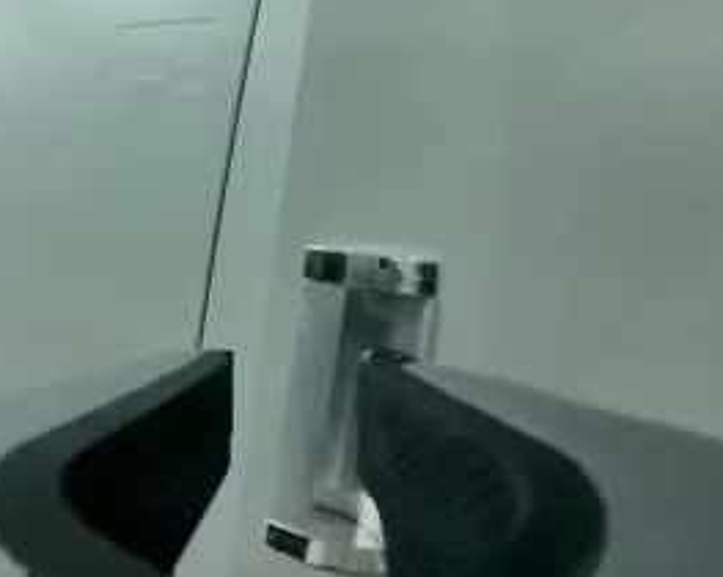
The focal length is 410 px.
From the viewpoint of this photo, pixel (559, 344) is 137 millimeters away.
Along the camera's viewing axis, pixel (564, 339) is 137 millimeters out.
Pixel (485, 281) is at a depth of 141 millimeters.
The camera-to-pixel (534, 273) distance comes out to 138 millimeters.
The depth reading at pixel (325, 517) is 155 millimeters.
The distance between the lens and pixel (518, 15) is 132 millimeters.
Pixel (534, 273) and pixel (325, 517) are 112 millimeters apart.
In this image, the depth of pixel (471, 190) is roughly 141 millimeters.
